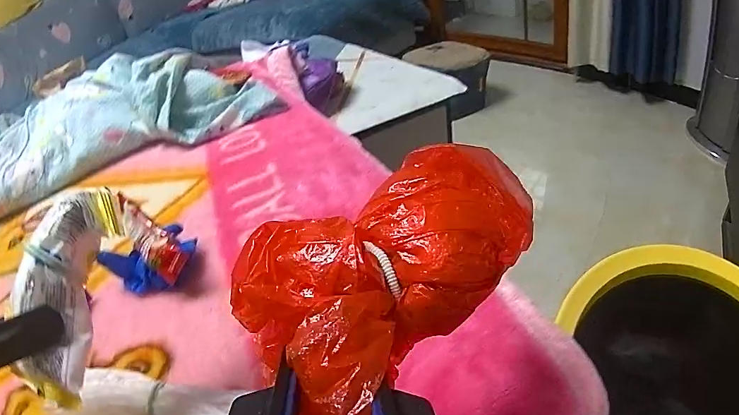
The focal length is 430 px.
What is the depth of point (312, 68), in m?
0.806
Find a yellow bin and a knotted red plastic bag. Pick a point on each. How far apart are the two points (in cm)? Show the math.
Yellow bin: at (697, 353), depth ≈ 31.7 cm
Knotted red plastic bag: at (449, 219), depth ≈ 11.9 cm
Gap across the image ≈ 36.0 cm
Depth gap = 31.7 - 11.9 = 19.8 cm
Distance = √(gap across the image² + depth gap²) = √(36.0² + 19.8²) = 41.1 cm
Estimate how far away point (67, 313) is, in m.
0.167
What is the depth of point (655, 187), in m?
1.106
